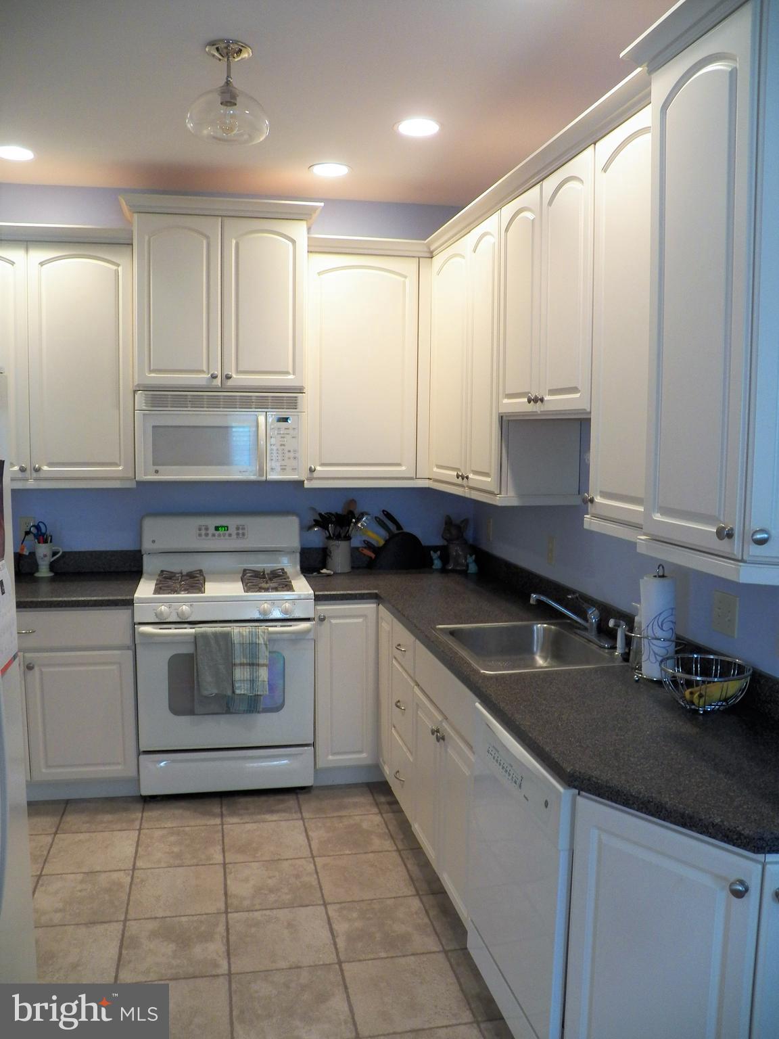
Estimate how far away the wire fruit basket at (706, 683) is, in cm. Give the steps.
Endpoints: (661, 675), (751, 680)
Real size: about 22.1 cm
Apparent size = sqrt((751 - 661)^2 + (680 - 675)^2) = 90 px
Focal length: about 840 px
Distance from the camera = focal length * real size / apparent size = 840 * 22.1 / 90 = 206.3 cm
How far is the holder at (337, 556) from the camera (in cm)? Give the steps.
Endpoints: (338, 540), (338, 574)
Real size: about 16.6 cm
Apparent size = 574 - 540 = 34 px
Distance from the camera = focal length * real size / apparent size = 840 * 16.6 / 34 = 410.1 cm
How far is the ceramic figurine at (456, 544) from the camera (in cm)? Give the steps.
Endpoints: (450, 516), (453, 572)
Real size: about 28.0 cm
Apparent size = sqrt((453 - 450)^2 + (572 - 516)^2) = 56 px
Distance from the camera = focal length * real size / apparent size = 840 * 28.0 / 56 = 420.0 cm
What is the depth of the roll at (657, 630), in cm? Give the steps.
Endpoints: (658, 569), (661, 680)
Real size: about 30.3 cm
Apparent size = sqrt((661 - 658)^2 + (680 - 569)^2) = 111 px
Distance from the camera = focal length * real size / apparent size = 840 * 30.3 / 111 = 229.3 cm
